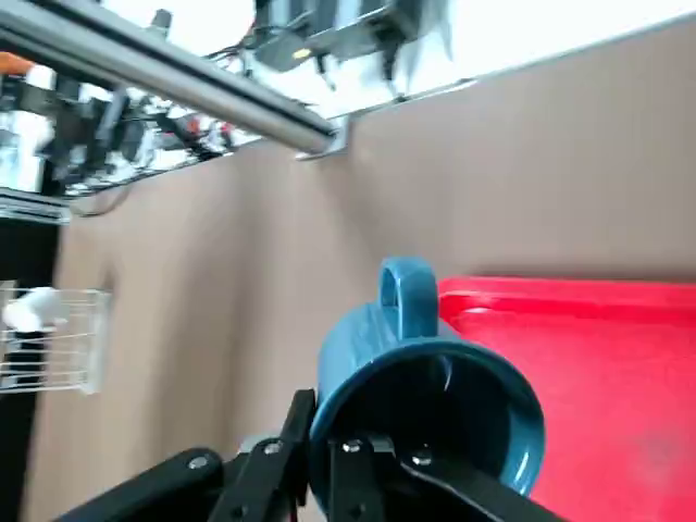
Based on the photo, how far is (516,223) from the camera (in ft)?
1.100

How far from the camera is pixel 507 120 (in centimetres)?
34.9

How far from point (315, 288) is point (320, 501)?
1.213ft

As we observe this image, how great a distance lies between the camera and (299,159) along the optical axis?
53.0cm

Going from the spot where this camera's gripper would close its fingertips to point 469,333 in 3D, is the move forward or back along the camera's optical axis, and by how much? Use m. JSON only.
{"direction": "forward", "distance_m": 0.195}

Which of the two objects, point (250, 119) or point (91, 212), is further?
point (91, 212)

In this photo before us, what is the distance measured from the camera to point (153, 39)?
0.336 metres

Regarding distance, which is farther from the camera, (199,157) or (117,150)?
(117,150)

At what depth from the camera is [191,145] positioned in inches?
29.15

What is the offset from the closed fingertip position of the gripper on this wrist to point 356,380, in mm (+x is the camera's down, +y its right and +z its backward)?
(-21, 10, 36)

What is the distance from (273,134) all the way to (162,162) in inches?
19.17

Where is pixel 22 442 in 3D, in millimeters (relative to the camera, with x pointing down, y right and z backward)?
(533, -973, -1245)

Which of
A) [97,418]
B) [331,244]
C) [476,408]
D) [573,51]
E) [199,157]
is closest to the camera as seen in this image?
[476,408]

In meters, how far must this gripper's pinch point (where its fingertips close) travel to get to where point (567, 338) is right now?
0.218

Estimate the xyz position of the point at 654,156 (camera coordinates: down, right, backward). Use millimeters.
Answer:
(-71, 202, -277)

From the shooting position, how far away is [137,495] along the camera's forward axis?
0.092 m

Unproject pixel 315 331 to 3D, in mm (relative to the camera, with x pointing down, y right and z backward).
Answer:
(77, -38, -478)

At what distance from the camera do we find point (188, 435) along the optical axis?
2.114ft

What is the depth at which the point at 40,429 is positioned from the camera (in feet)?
4.007

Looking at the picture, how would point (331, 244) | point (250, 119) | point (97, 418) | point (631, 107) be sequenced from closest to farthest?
point (631, 107) < point (250, 119) < point (331, 244) < point (97, 418)

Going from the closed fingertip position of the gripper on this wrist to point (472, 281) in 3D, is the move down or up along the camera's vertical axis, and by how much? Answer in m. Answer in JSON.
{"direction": "up", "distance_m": 0.041}

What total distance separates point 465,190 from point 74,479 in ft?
3.662

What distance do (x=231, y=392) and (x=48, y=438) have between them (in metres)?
0.938

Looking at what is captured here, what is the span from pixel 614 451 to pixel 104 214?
1.125m

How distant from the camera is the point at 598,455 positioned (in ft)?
0.916

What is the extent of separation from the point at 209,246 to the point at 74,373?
25.77 inches
